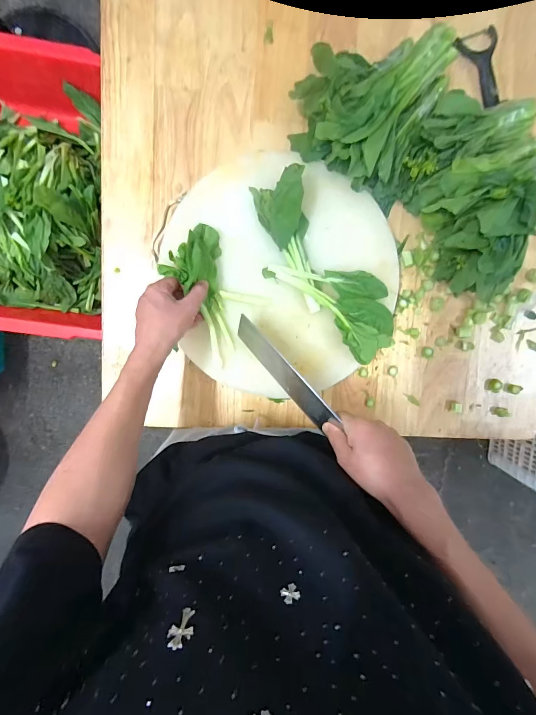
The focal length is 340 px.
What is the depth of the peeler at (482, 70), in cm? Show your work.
Endpoints: (472, 34), (498, 104)
True size ≈ 11.8 cm
Size in pixels = √((498 - 472)² + (104 - 34)²) = 75 px
Distance from the camera = focal length · true size / size in pixels = 340 · 11.8 / 75 = 53.5 cm
